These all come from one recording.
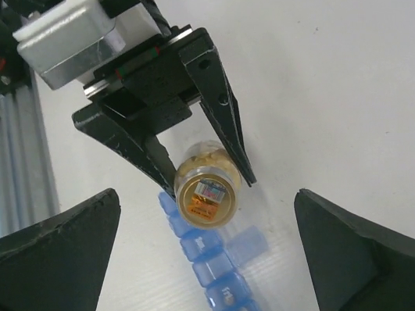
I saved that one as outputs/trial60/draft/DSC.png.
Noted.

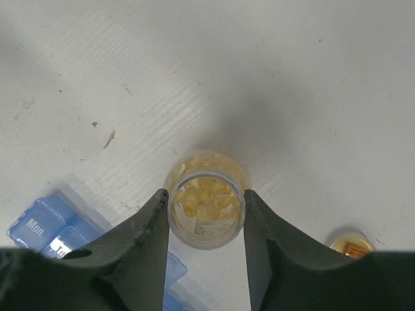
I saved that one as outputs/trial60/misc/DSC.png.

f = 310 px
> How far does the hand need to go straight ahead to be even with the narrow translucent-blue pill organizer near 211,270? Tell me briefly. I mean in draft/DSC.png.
Roughly 2.8 centimetres.
